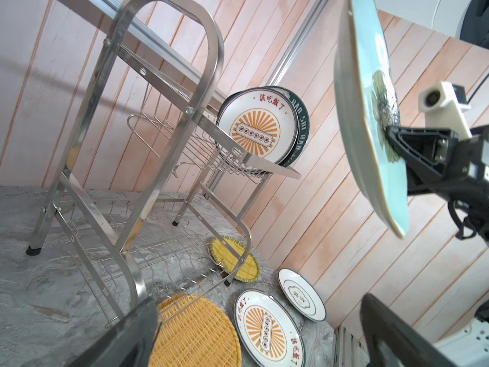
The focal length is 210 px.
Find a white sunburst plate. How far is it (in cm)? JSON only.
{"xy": [256, 117], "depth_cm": 45.0}
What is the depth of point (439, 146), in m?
0.25
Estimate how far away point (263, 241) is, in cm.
87.7
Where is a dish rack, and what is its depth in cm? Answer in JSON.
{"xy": [145, 253], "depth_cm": 46.7}
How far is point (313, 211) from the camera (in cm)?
80.2
